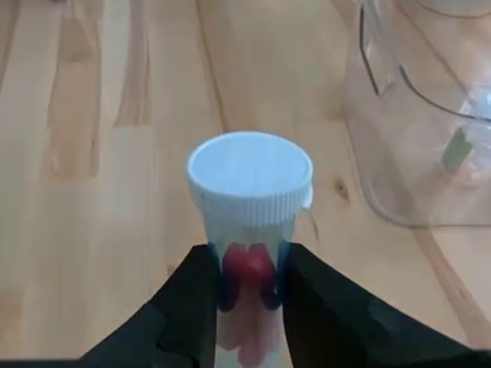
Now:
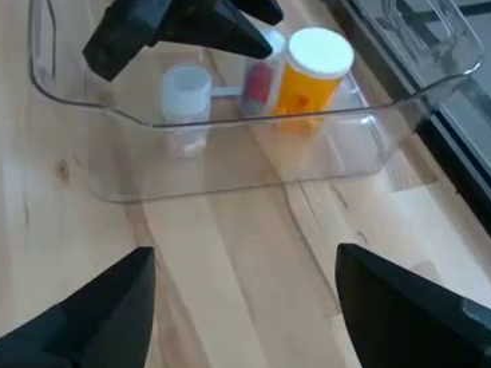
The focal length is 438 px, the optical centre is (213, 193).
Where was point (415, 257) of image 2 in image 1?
out of view
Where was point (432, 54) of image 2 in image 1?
out of view
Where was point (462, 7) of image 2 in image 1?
out of view
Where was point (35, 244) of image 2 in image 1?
[329, 257]
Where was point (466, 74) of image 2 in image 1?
out of view
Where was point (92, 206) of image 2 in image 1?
[379, 227]
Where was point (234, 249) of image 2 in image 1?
out of view
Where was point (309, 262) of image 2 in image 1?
out of view
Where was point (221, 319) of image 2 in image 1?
out of view
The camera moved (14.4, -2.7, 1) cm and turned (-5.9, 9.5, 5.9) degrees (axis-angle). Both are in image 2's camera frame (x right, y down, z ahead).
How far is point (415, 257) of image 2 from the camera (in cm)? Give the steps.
Match in image 1: out of view, so can't triangulate
Estimated depth: about 29.3 cm
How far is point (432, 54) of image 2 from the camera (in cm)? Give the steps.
Match in image 1: out of view, so can't triangulate
Estimated depth: about 28.9 cm
